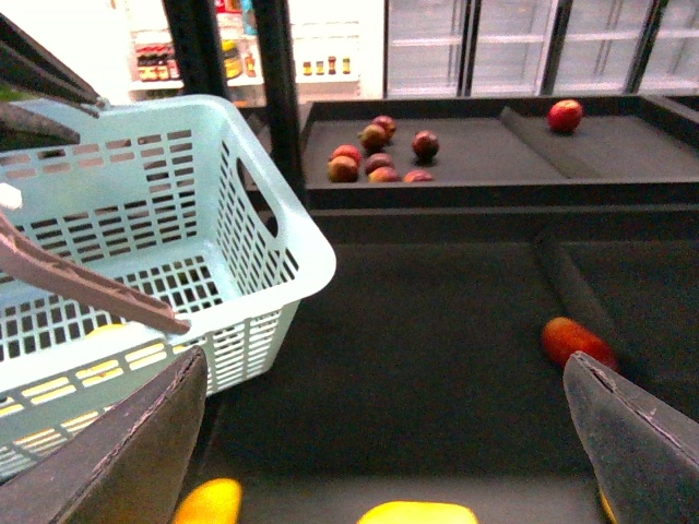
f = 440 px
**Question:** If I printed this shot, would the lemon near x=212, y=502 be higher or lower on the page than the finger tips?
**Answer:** lower

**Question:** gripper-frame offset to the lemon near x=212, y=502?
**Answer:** left: 13.4 cm, down: 31.4 cm, forward: 15.7 cm

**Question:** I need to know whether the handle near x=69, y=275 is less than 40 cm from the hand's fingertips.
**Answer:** yep

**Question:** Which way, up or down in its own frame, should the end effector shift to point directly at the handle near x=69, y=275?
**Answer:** down

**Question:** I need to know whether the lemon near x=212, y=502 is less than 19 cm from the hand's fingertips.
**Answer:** nope

